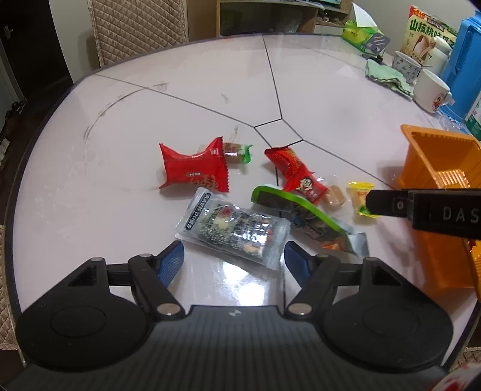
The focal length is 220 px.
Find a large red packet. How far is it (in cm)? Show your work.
Pixel: (194, 170)
Opposite edges: (164, 165), (227, 164)
Size in pixels = sqrt((227 - 164)**2 + (165 - 164)**2) = 63 px
Actual size ~ 5.7 cm
Depth = focal length * actual size / size in pixels = 220 * 5.7 / 63 = 19.9 cm
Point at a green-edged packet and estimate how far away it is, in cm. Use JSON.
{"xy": [301, 210], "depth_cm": 17.2}
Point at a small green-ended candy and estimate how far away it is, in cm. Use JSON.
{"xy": [237, 152], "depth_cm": 22.3}
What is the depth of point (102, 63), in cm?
77.4
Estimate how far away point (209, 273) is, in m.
0.172
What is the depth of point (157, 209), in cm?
20.3
